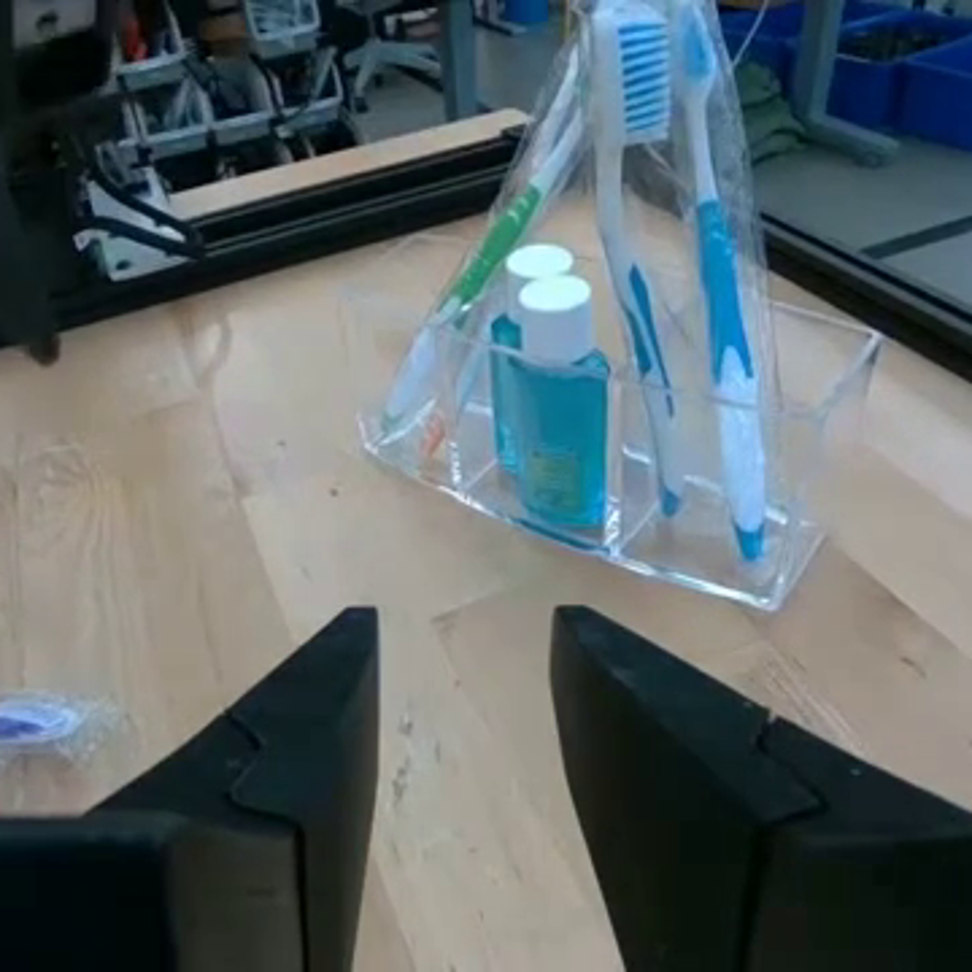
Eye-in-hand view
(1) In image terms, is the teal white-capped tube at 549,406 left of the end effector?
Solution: no
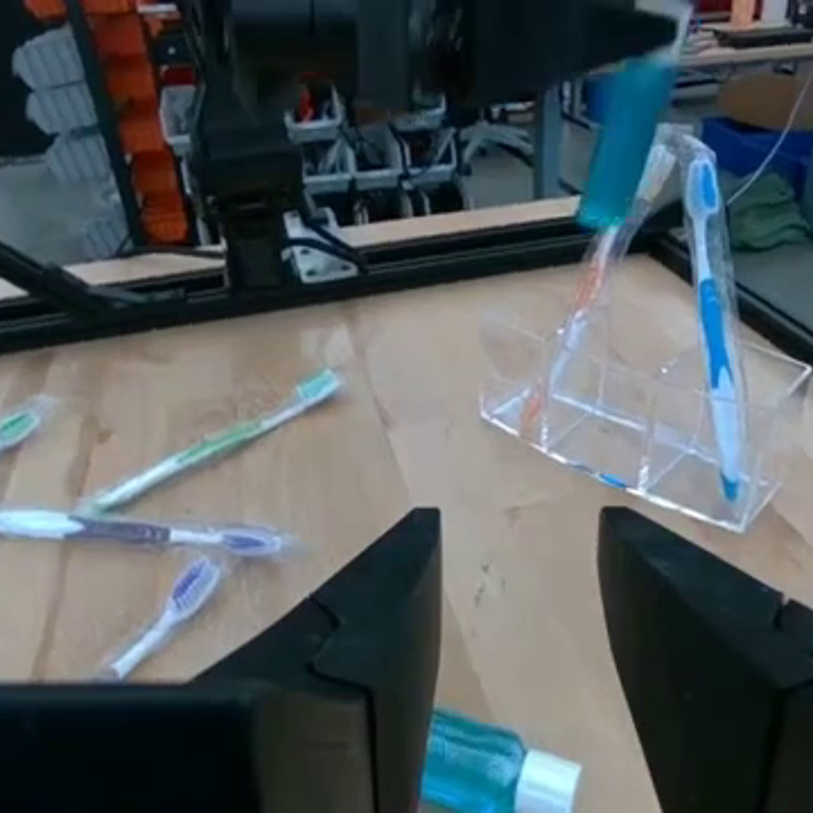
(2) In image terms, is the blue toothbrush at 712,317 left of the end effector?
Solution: no
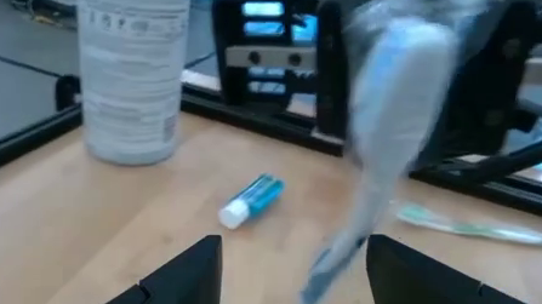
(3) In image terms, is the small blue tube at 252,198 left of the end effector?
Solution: yes
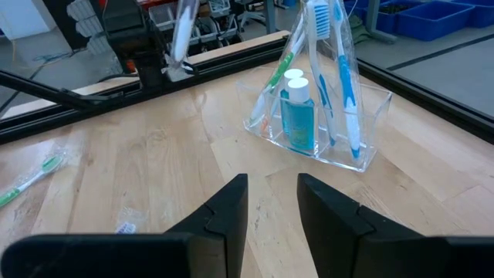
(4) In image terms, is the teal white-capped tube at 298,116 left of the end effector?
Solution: no
